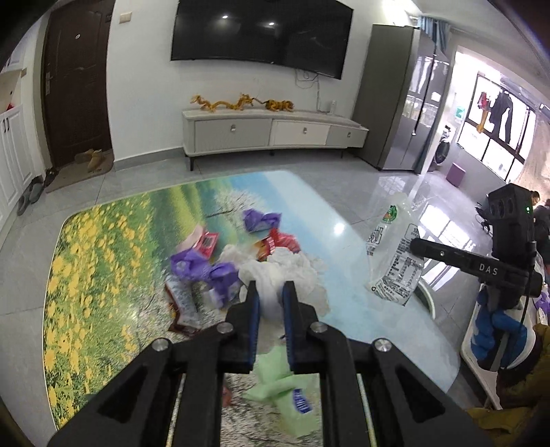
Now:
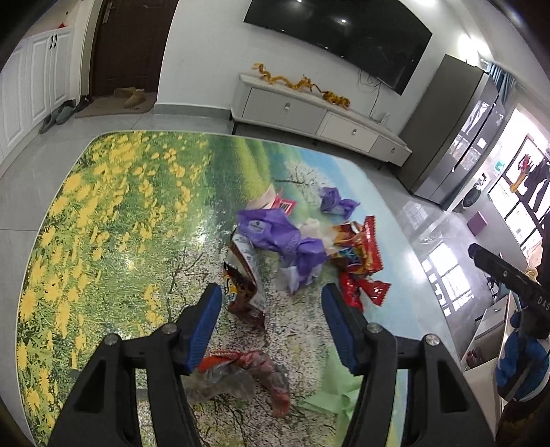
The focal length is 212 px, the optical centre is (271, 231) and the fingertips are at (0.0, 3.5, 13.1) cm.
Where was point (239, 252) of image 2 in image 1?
[168, 289]
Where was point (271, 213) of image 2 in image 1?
[189, 253]
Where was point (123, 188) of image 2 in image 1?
[94, 260]
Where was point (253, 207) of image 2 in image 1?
[183, 249]
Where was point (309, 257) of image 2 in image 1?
[223, 279]
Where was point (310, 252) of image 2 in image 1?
[221, 275]
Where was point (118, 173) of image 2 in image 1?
[88, 248]
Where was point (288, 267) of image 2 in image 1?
[208, 291]
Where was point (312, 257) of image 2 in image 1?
[224, 279]
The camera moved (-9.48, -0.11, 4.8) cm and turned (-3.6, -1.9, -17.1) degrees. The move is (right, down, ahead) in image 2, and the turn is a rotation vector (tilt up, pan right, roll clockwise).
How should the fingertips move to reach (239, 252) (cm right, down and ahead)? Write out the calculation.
Same point in image 1: (168, 289)
Lens distortion: too large to triangulate
Depth by eye ≈ 17.2 cm
Right of the camera = (x − centre x) × depth ÷ focal length = (239 − 271) × 17.2 ÷ 212 = -2.6 cm
Down from the camera = (y − centre y) × depth ÷ focal length = (252 − 231) × 17.2 ÷ 212 = 1.7 cm
Offset = (right, down, depth) − fingertips = (-2.6, 1.7, 17.2) − (0.0, 3.5, 13.1) = (-2.6, -1.8, 4.1) cm
Between the fingers? no
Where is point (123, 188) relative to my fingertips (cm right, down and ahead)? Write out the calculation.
Same point in image 1: (94, 260)
Lens distortion: too large to triangulate
Depth by eye ≈ 21.5 cm
Right of the camera ≈ -18.6 cm
Down from the camera ≈ -5.4 cm
Offset = (right, down, depth) − fingertips = (-18.6, -5.4, 21.5) − (0.0, 3.5, 13.1) = (-18.6, -8.9, 8.4) cm
Between the fingers? no
